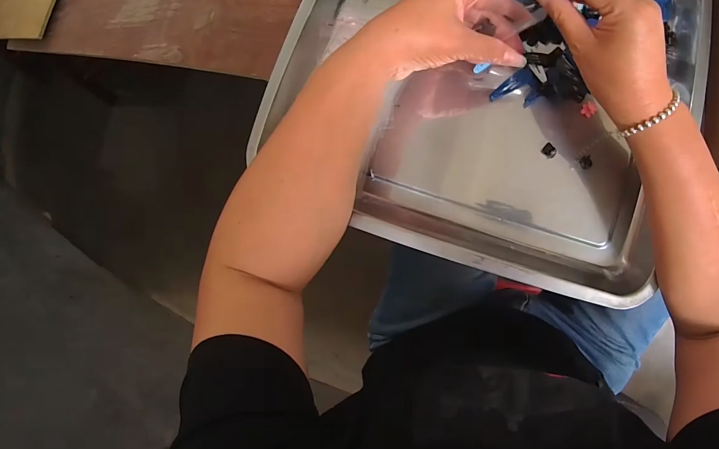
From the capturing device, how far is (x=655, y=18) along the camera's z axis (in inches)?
6.08

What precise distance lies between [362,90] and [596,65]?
0.160 metres

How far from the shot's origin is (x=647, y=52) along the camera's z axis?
0.535ft

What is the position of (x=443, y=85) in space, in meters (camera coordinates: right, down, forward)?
(0.087, -0.150, 0.386)

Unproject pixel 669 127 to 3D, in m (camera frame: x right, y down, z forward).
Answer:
(0.191, -0.058, 0.177)

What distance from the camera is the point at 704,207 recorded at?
180mm

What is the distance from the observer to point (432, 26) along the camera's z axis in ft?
0.776

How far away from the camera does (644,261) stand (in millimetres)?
263

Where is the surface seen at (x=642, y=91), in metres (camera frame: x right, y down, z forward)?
(0.169, -0.080, 0.176)

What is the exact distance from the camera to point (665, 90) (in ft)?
0.582

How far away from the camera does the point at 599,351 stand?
408 mm

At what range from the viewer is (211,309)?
25.9 cm

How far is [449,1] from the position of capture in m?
0.237
